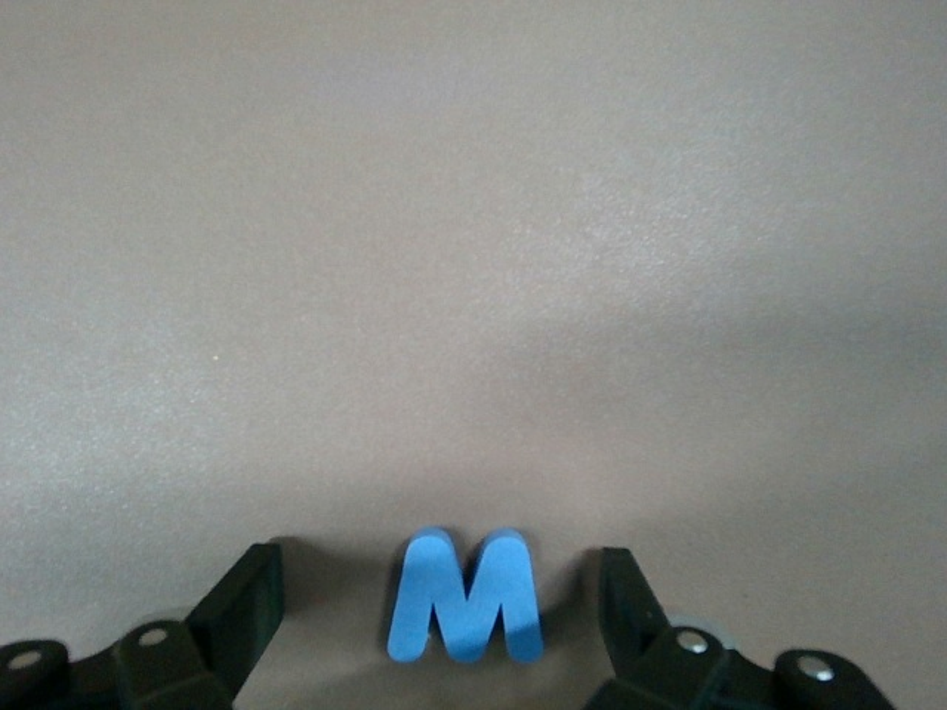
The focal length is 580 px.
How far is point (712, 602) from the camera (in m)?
0.149
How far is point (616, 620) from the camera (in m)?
0.132
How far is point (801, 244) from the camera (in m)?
0.153
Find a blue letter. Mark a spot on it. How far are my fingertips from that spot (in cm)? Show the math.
Where the fingertips would meet: at (442, 578), depth ≈ 16.4 cm
Blue letter: at (432, 580), depth ≈ 14.0 cm
Ahead = object depth - fingertip depth = 14.0 - 16.4 = -2.4 cm
Right of the fingertips ≈ -0.1 cm
Down from the fingertips ≈ -0.9 cm
Distance = sqrt(ahead^2 + right^2 + down^2) = sqrt((-2.4)^2 + (-0.1)^2 + (-0.9)^2) = 2.6 cm
